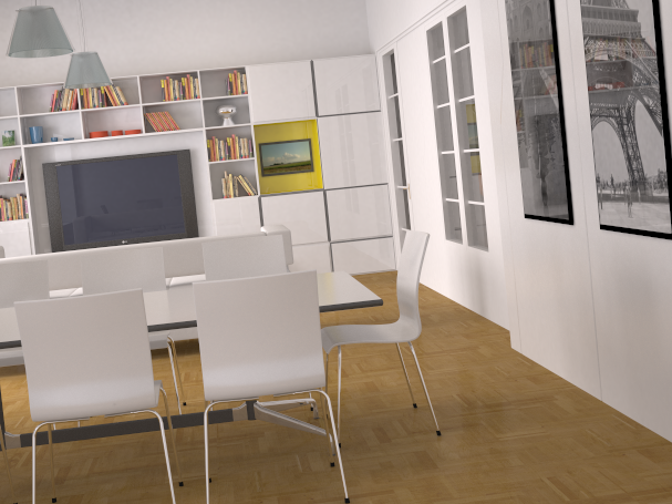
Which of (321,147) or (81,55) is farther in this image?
(321,147)

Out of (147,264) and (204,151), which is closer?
(147,264)

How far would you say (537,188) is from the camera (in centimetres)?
553

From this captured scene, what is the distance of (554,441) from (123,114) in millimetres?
7816

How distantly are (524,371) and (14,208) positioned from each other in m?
6.92

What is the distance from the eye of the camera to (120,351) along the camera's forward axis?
373 cm

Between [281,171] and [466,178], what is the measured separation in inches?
150

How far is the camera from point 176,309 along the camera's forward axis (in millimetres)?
4499

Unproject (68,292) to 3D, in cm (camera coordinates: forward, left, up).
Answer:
(746, 205, -31)

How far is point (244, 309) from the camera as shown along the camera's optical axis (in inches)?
147

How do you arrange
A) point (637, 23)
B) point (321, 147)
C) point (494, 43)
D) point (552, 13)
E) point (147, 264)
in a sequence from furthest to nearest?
1. point (321, 147)
2. point (494, 43)
3. point (147, 264)
4. point (552, 13)
5. point (637, 23)

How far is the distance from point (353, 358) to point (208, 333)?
2936mm

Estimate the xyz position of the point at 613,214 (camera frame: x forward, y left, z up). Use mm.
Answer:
(4514, -1266, 173)

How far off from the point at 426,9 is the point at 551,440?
495 cm

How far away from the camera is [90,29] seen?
11009mm

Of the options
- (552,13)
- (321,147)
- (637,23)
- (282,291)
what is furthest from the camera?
(321,147)

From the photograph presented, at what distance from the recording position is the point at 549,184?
5325 mm

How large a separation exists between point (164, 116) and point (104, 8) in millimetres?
1463

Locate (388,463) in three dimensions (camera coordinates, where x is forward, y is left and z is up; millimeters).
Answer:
(4321, -224, -915)

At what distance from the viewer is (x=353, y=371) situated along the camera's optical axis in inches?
244

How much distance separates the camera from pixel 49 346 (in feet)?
12.1

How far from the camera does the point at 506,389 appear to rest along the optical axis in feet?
17.8

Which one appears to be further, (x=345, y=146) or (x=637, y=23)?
(x=345, y=146)
